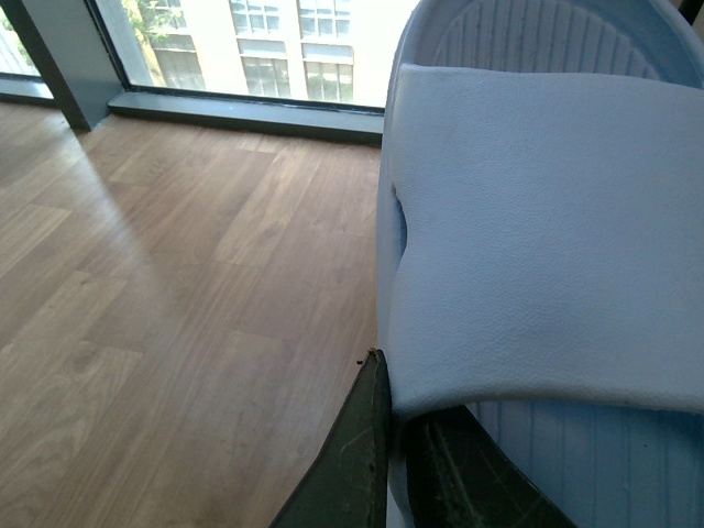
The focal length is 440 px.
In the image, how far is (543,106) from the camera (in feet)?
0.328

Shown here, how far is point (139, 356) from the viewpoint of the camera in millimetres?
652

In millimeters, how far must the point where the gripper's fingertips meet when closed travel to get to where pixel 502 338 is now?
35

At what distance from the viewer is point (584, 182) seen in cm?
8.7

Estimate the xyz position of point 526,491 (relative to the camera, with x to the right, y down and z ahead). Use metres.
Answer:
(0.025, 0.031, 0.062)

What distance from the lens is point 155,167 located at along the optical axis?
0.994 m

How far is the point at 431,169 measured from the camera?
9.4 centimetres

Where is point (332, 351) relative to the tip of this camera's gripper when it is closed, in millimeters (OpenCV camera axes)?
(-36, 96, 533)

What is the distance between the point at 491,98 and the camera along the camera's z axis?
4.04 inches

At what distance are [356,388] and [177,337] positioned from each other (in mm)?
656

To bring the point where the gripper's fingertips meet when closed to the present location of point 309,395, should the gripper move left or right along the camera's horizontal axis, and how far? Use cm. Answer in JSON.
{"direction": "left", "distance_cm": 6.5}

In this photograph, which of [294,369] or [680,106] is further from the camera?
[294,369]

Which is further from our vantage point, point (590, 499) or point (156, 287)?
point (156, 287)

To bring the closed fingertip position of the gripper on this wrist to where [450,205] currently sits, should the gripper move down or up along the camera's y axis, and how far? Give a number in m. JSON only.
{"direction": "up", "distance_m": 0.034}

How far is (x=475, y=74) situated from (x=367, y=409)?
84mm

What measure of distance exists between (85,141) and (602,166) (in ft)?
4.195

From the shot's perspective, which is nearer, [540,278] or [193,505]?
[540,278]

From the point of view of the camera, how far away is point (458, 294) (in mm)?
77

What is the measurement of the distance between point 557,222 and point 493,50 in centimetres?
8.0

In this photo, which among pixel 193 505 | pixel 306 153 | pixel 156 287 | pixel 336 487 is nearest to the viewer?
pixel 336 487

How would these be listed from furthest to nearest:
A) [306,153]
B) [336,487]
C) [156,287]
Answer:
[306,153]
[156,287]
[336,487]

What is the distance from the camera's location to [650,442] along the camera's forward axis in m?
0.105

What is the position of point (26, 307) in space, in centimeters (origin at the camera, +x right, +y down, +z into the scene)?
(-55.1, 6.4, 73.9)

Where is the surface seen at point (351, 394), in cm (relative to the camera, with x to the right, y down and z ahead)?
(0.0, 2.2, 7.6)

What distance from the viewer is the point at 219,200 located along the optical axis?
2.943 ft

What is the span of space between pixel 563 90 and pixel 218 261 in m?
0.735

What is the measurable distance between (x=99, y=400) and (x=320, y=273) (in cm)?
37.3
